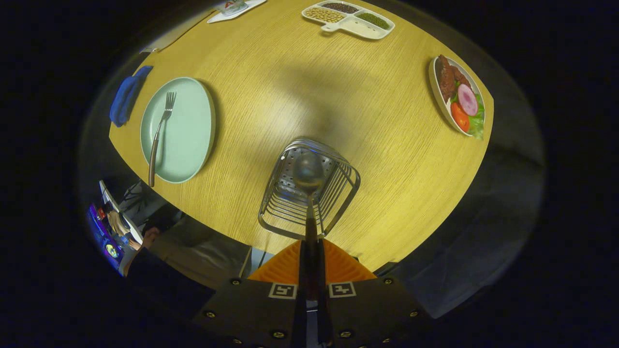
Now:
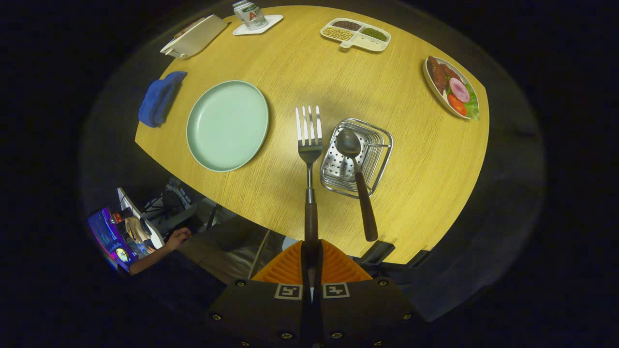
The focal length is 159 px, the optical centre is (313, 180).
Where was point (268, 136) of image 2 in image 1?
[216, 143]
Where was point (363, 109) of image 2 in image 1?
[337, 113]
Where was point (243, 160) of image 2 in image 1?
[192, 172]
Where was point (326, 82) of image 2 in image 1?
[292, 74]
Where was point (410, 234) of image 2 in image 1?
[377, 250]
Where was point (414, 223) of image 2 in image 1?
[381, 241]
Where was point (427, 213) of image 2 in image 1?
[397, 232]
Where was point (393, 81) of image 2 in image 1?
[386, 78]
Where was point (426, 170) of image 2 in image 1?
[404, 191]
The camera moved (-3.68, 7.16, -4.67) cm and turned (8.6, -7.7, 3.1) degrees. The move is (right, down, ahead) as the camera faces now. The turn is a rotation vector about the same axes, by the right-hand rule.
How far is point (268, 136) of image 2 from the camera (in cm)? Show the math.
Match in image 1: (216, 143)
Lens distortion: too large to triangulate
Estimated depth ≈ 28.1 cm
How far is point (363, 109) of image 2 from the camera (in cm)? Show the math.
Match in image 1: (337, 113)
Lens distortion: too large to triangulate
Estimated depth ≈ 25.6 cm
